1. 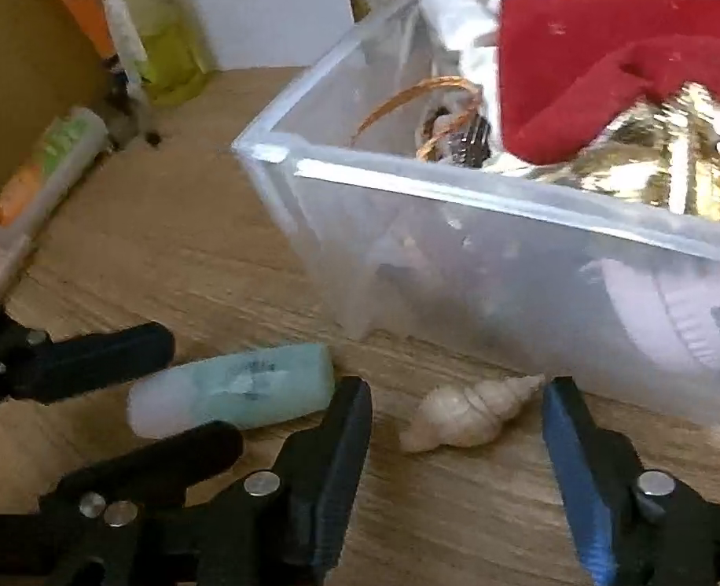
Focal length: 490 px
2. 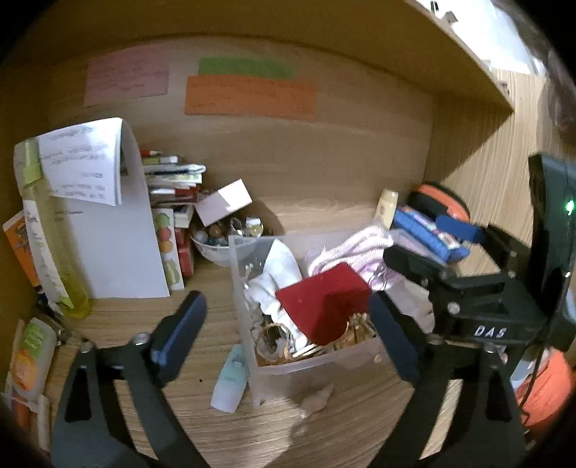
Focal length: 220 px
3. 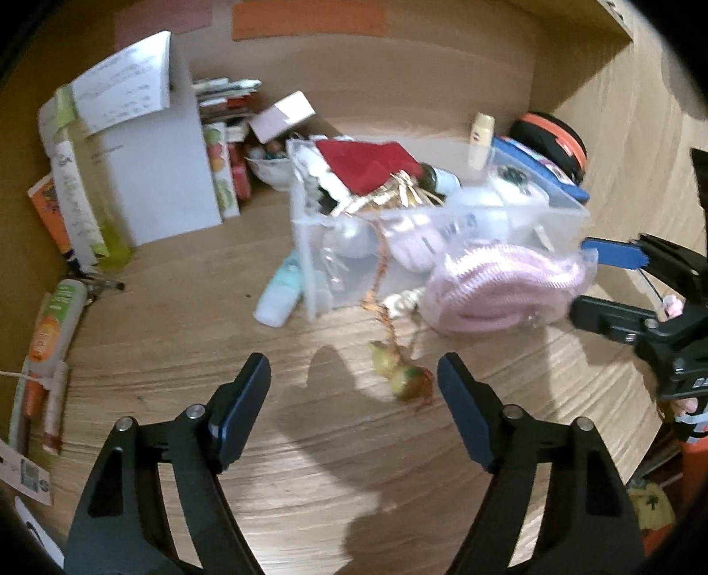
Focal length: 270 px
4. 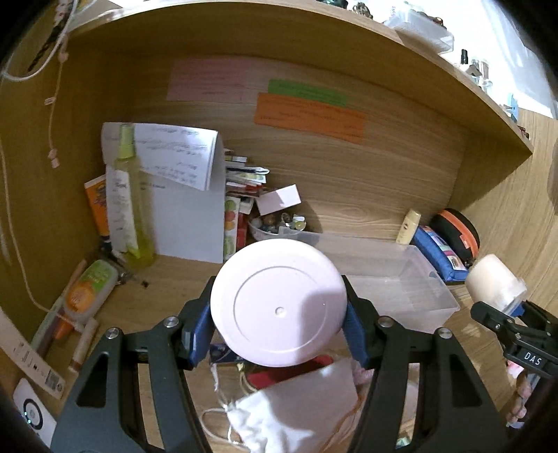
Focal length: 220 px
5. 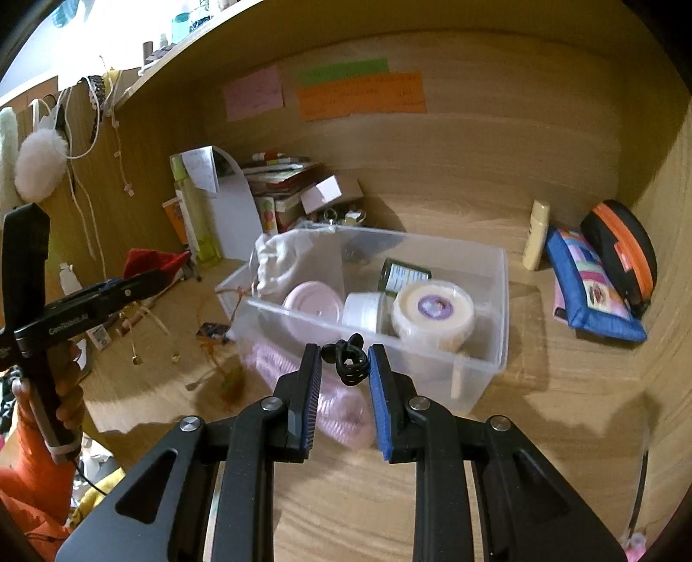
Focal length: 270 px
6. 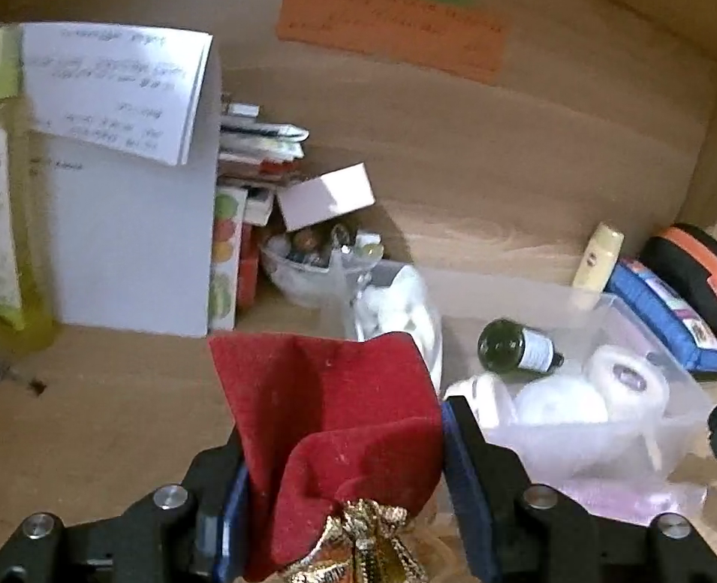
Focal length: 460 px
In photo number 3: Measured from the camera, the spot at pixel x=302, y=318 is 184 mm away.
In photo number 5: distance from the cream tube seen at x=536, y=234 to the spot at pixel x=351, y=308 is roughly 282 mm
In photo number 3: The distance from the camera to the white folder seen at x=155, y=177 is 210 mm.
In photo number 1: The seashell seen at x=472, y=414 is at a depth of 119 mm.
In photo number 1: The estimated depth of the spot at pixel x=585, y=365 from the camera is 106 mm.
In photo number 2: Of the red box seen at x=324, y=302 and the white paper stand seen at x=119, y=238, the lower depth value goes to the red box.
